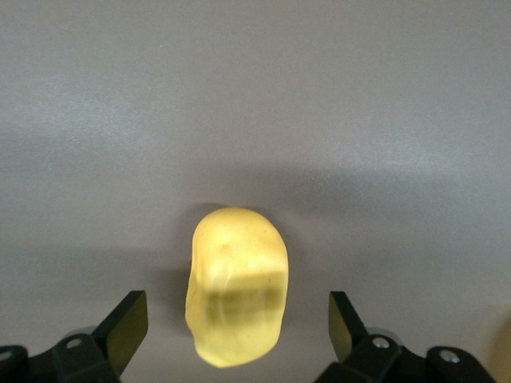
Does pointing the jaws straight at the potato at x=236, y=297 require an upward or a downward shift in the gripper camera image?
up
